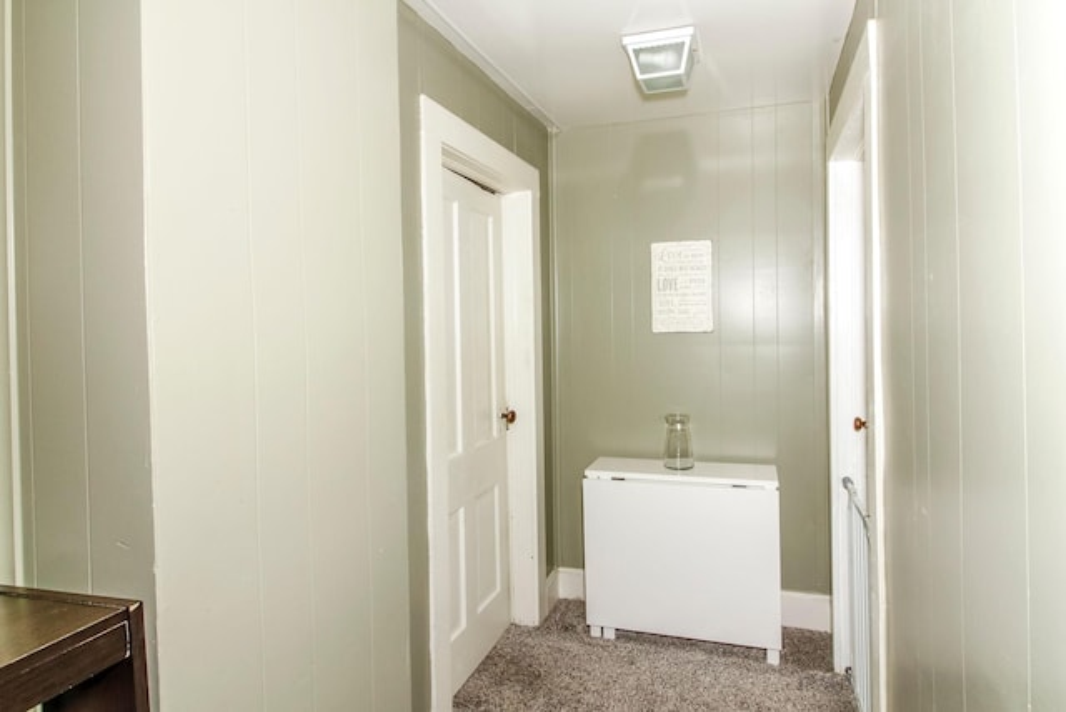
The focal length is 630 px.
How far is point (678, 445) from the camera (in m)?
2.793
